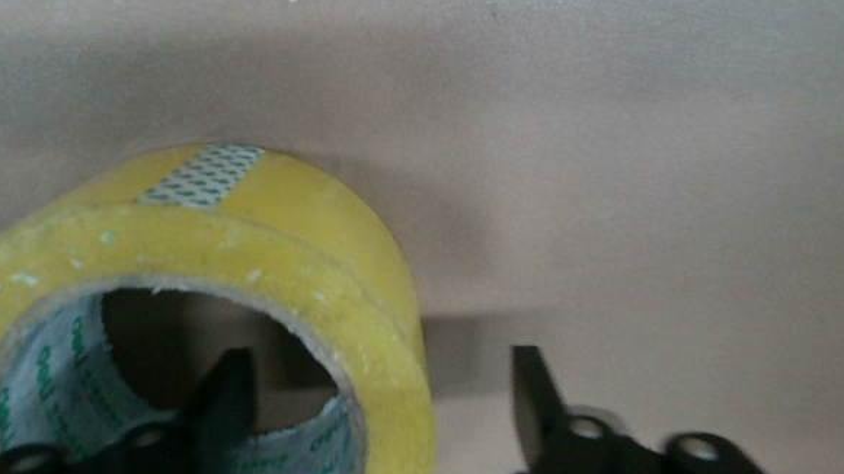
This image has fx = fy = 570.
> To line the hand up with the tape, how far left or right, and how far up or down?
2.3 cm to the left, 5.5 cm up
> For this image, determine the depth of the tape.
10.4 cm
